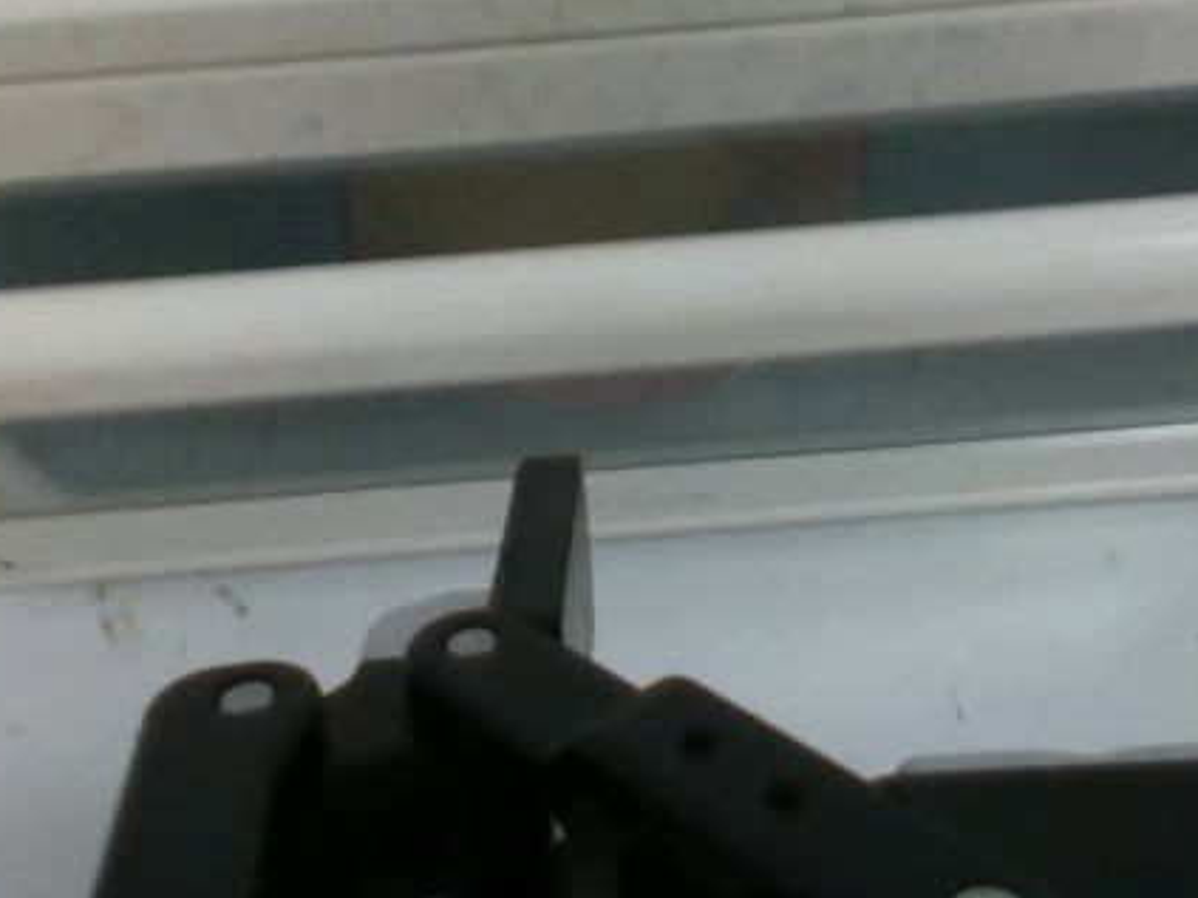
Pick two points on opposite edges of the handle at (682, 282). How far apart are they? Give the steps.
Actual span: about 2.1 cm
Endpoints: (679, 239), (690, 363)
Span in the image = sqrt((690 - 679)^2 + (363 - 239)^2) = 124 px
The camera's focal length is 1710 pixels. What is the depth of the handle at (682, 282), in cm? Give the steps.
Depth = focal length * actual span / span in the image = 1710 * 2.1 / 124 = 29.0 cm
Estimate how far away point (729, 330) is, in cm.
27.8
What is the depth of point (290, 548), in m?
0.518
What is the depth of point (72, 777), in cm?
52.5
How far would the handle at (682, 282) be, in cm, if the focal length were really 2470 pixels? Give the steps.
Depth = focal length * actual span / span in the image = 2470 * 2.1 / 124 = 41.8 cm
